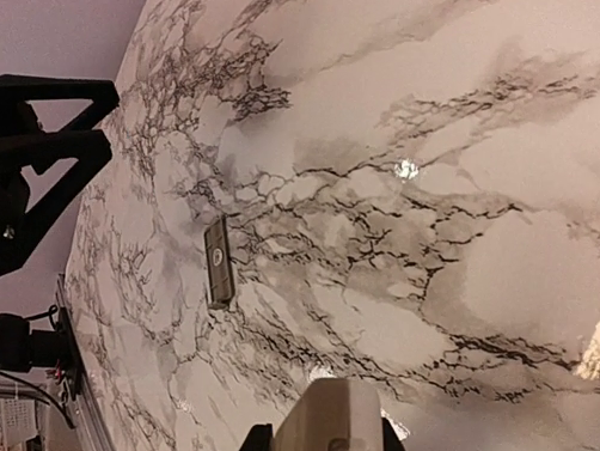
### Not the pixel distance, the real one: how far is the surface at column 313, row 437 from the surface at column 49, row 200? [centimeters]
16.5 cm

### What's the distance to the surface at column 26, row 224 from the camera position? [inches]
The surface at column 26, row 224 sits about 6.6 in away.

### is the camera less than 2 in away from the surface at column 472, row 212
no

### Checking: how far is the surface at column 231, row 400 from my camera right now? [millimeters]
I'd estimate 234 mm.

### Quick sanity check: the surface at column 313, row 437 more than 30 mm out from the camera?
yes

